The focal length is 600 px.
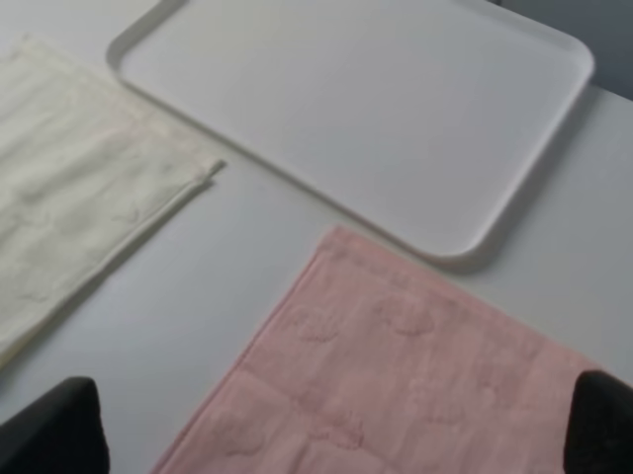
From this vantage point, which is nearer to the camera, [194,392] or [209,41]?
[194,392]

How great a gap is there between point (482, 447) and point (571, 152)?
25.6cm

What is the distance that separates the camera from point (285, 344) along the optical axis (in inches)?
16.43

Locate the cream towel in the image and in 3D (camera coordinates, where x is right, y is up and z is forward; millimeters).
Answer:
(69,188), at (-199, 41, 485)

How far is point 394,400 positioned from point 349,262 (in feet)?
0.345

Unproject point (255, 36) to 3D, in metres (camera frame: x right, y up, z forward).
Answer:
(-0.060, 0.193, 0.574)

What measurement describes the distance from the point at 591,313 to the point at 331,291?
0.183 metres

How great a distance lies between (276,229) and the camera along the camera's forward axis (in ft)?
1.521

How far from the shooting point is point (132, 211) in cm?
47.2

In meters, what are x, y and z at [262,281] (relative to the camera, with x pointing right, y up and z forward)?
(-0.041, -0.031, 0.443)

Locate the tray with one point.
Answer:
(148, 29)

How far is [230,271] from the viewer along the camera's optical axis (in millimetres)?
448

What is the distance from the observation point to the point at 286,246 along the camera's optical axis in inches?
17.97

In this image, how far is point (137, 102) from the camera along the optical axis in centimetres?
53.2

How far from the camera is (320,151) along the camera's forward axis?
1.661 feet

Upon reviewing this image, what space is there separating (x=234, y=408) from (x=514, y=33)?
1.380 ft

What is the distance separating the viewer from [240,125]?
0.521m

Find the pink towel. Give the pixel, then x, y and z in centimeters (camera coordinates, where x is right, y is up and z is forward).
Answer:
(396,385), at (5.1, -9.7, 40.1)
